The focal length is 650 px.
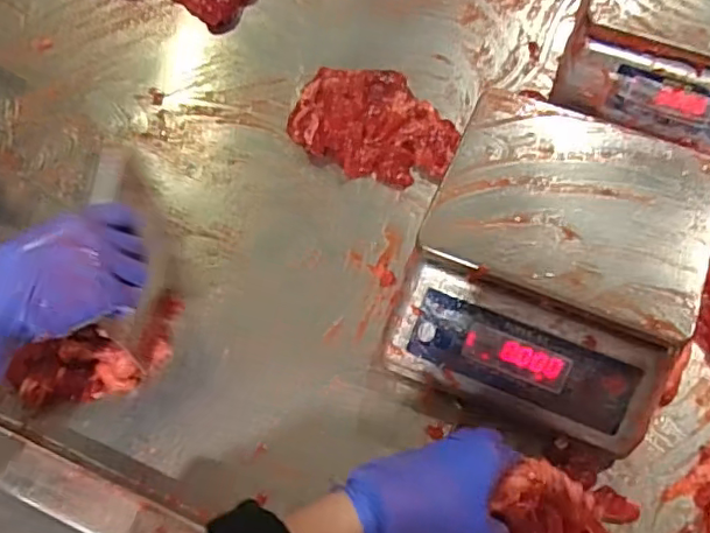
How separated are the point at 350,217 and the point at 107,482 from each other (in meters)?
0.322

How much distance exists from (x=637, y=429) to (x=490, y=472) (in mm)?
172

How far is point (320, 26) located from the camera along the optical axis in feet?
2.636

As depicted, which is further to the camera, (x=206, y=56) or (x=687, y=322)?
(x=206, y=56)

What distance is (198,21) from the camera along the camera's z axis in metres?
0.798

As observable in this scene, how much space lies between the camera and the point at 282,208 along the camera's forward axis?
2.212ft

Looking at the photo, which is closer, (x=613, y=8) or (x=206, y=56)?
(x=613, y=8)

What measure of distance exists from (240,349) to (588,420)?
1.003 ft

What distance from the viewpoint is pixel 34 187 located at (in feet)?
2.267

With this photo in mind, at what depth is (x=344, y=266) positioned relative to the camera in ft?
2.070

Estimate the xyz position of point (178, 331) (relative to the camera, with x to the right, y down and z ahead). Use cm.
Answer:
(-15.8, 5.9, 59.8)

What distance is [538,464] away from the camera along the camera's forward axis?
460 millimetres

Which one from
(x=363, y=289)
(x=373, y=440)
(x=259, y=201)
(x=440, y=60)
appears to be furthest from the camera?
(x=440, y=60)

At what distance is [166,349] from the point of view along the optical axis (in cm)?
58.8

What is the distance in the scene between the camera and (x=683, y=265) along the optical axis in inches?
19.69

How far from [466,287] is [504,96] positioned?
199 millimetres

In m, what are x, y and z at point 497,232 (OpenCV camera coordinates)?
(0.114, -0.027, 0.515)

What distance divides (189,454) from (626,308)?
0.374 m

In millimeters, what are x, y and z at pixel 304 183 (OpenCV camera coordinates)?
(-52, -87, 688)

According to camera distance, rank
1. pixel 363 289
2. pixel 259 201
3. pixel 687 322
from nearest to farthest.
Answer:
pixel 687 322
pixel 363 289
pixel 259 201

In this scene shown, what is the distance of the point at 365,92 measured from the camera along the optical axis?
69.9cm

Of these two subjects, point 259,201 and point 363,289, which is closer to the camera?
point 363,289

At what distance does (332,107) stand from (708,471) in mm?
491
